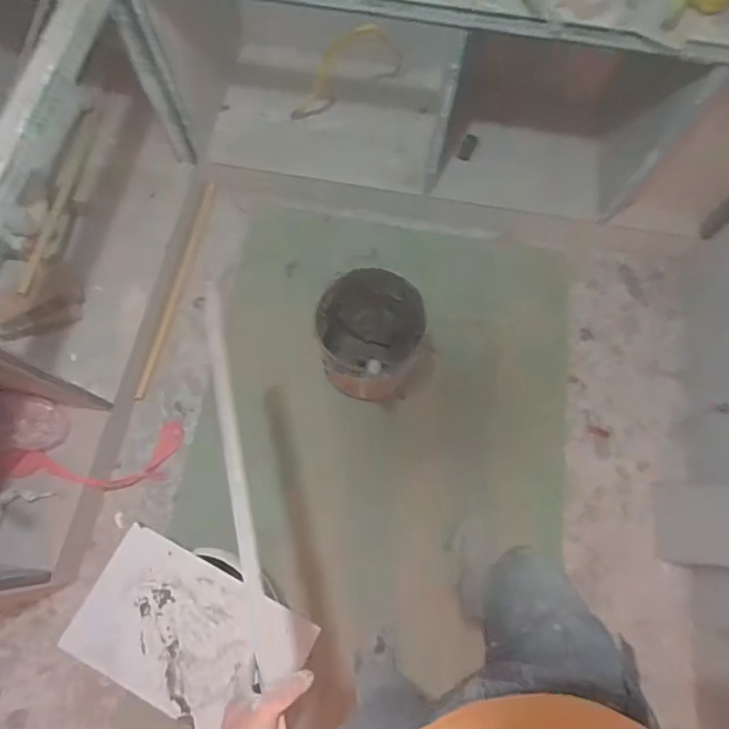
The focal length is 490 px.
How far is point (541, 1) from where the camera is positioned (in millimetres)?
1098

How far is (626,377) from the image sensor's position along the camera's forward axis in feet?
5.258

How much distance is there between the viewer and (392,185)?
1764 mm

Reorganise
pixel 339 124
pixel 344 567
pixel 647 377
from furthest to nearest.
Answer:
pixel 339 124, pixel 647 377, pixel 344 567

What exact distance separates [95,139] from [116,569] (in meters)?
1.328

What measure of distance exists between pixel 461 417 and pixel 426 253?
55.0 centimetres

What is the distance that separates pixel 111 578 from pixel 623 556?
4.466 feet

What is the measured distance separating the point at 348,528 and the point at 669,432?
1046mm

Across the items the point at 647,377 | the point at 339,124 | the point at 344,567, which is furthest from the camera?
the point at 339,124

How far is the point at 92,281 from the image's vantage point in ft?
4.743

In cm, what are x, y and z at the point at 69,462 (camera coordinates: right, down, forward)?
(-78.2, 25.9, 130.6)

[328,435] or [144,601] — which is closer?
[144,601]

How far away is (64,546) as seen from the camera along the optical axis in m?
1.308

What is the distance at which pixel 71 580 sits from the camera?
1357 millimetres

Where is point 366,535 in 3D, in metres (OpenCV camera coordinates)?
(0.007, 0.503, 1.449)

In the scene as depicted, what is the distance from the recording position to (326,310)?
1.317 metres

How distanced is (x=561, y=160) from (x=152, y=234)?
4.403 feet

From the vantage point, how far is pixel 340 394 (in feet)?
4.982

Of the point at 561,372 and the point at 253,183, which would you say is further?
the point at 253,183

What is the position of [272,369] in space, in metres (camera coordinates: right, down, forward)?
(-0.286, 0.016, 1.524)

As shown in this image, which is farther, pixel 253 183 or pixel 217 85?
pixel 253 183

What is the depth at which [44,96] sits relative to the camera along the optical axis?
971 millimetres

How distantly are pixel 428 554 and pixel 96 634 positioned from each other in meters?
0.831
